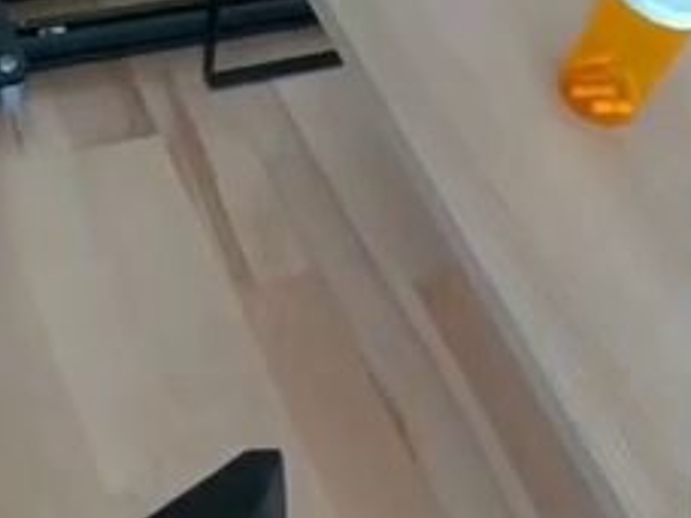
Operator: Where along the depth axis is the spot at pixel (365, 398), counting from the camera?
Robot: 19.3 inches
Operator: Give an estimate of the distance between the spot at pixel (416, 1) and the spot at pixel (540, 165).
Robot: 3.8 inches
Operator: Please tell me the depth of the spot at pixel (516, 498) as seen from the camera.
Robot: 18.7 inches
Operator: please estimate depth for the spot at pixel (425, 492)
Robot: 18.4 inches
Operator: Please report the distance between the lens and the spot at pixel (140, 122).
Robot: 22.0 inches
